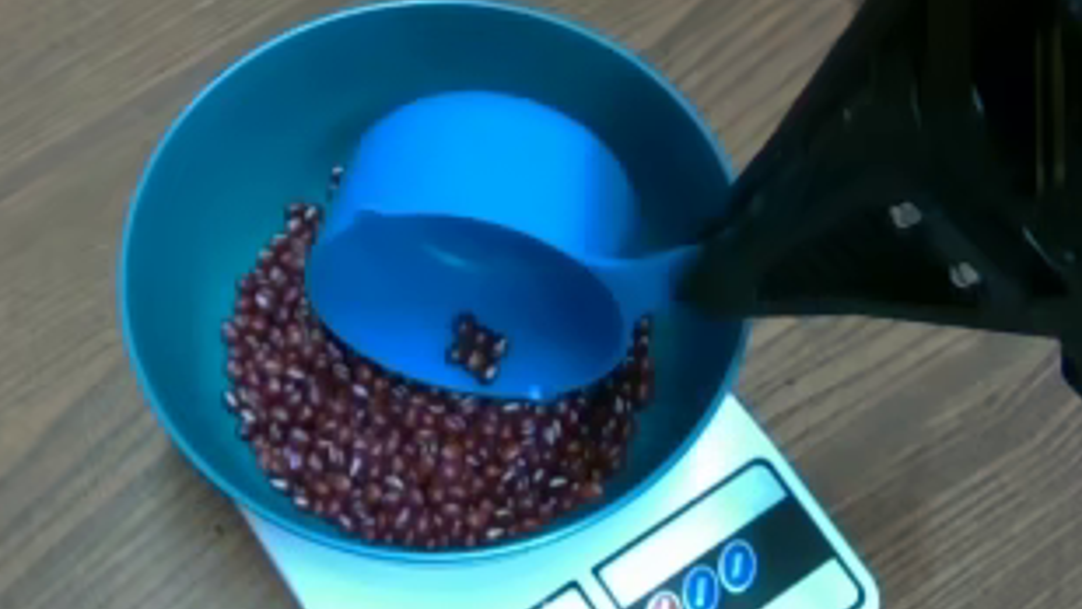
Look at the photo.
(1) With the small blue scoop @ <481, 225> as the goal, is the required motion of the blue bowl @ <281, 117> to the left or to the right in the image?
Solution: right
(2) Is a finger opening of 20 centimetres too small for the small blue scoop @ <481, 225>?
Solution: no
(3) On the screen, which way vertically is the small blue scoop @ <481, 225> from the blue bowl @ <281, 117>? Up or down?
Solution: down
